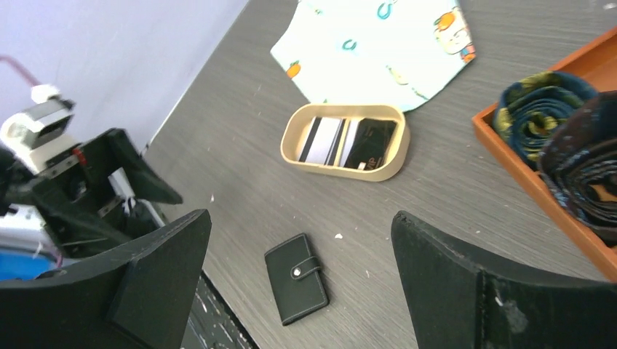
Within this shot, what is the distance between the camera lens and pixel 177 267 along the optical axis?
0.112 metres

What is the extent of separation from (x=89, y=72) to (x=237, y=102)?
366mm

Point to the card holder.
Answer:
[297, 288]

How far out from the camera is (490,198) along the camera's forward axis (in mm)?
353

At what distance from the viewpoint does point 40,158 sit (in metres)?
0.327

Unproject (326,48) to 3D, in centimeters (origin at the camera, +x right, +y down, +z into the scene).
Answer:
(4.0, -23.9, 57.6)

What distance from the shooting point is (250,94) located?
2.154 feet

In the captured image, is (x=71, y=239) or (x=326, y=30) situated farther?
(x=326, y=30)

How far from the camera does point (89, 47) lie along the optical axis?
0.697m

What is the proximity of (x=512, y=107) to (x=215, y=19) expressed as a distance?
78.1cm

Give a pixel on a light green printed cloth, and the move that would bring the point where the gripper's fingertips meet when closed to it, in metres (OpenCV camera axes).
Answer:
(377,43), offset (0.122, -0.236, 0.359)

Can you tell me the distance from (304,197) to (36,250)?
1.939ft

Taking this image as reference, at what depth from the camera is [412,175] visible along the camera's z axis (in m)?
0.411

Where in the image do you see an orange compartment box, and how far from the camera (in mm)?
(524,168), 304 mm

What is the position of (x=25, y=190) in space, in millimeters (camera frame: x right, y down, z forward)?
(-265, 11, 296)

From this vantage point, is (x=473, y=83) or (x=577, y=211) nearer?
(x=577, y=211)

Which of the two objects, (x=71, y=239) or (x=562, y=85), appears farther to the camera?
(x=71, y=239)

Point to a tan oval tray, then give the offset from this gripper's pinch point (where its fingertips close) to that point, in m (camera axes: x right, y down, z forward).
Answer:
(342, 169), offset (0.053, -0.030, 0.268)

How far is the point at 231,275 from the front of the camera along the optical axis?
0.506 meters

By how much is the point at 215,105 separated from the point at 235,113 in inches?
3.08

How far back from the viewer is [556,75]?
1.005 ft
